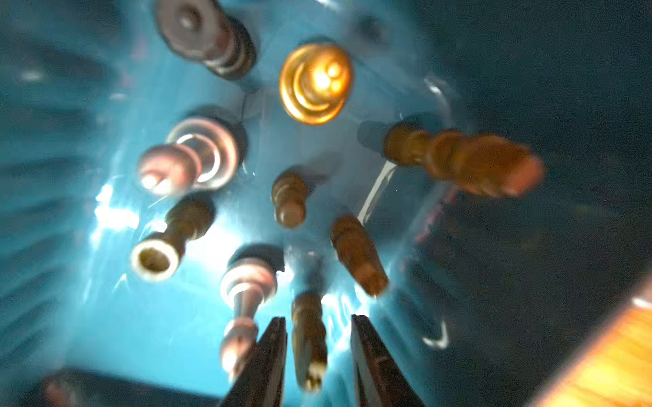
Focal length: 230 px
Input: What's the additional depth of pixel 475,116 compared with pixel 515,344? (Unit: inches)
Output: 0.9 in
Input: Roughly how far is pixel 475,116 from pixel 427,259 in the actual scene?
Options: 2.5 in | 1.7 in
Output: 2.5 in
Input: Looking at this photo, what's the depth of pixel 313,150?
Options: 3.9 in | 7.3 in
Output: 3.9 in
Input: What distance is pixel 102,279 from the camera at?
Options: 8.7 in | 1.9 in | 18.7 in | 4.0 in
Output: 4.0 in
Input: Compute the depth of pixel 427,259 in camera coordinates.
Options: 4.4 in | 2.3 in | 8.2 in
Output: 4.4 in
